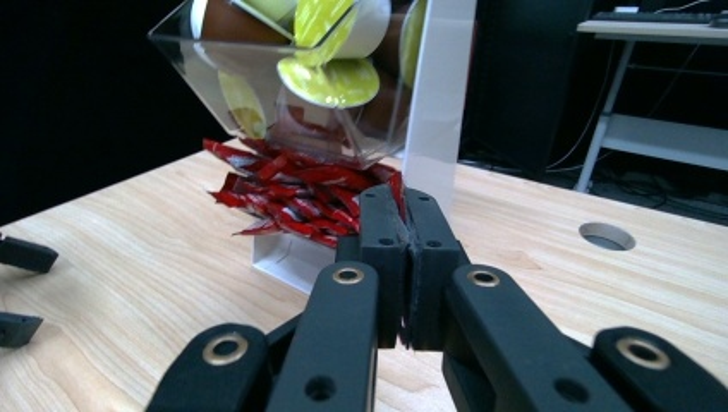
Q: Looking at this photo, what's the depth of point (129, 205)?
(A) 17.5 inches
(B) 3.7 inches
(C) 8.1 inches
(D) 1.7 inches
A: (A)
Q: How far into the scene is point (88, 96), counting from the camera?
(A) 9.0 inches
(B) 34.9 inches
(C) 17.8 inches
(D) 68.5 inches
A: (B)
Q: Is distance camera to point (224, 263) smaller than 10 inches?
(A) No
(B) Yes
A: (A)
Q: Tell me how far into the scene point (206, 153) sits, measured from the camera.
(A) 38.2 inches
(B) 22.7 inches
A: (B)
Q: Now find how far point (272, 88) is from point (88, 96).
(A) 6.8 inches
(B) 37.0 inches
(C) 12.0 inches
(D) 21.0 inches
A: (B)
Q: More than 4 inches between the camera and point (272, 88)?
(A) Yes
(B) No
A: (A)
